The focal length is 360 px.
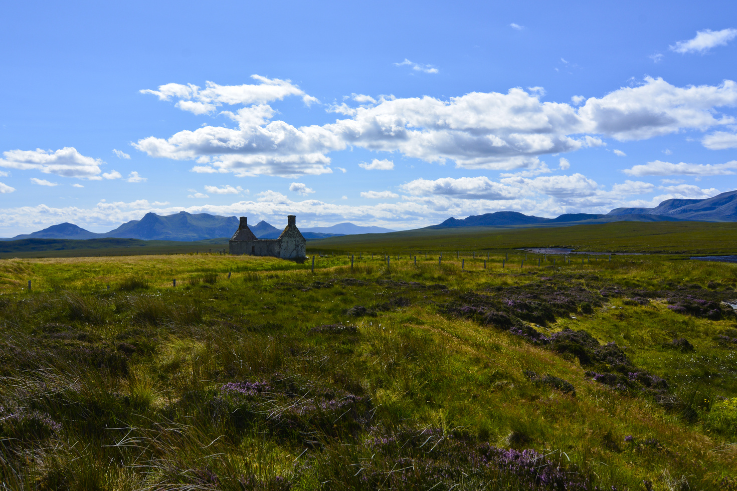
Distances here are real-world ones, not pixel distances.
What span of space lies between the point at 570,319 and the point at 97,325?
21.2m

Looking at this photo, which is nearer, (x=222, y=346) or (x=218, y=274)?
(x=222, y=346)

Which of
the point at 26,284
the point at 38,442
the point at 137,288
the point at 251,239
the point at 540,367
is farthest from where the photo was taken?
the point at 251,239

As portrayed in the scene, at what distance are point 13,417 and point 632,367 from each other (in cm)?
1739

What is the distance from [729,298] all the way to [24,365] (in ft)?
115

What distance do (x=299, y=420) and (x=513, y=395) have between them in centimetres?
509

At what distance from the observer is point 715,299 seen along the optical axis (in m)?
23.5

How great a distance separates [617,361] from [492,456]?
39.1 feet

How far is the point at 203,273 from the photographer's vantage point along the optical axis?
3463 cm

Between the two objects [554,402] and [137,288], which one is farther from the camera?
[137,288]

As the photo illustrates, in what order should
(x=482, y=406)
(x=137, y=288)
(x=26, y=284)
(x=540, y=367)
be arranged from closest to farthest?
1. (x=482, y=406)
2. (x=540, y=367)
3. (x=137, y=288)
4. (x=26, y=284)

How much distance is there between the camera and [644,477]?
5.69m

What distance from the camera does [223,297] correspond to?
19.4m

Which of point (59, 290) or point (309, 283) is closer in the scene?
point (59, 290)

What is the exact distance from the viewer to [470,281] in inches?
1149

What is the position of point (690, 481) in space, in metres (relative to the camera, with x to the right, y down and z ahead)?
(4.94, 3.64, 5.59)

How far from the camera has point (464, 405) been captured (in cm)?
747

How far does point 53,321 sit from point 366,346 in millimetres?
10118

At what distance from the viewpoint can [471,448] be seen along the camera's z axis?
557 centimetres

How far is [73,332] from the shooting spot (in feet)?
32.9

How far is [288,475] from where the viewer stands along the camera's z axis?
438cm

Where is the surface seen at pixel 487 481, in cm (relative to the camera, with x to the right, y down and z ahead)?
(145, 288, 445)

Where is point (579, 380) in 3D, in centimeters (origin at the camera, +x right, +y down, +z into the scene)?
(669, 430, 1153)
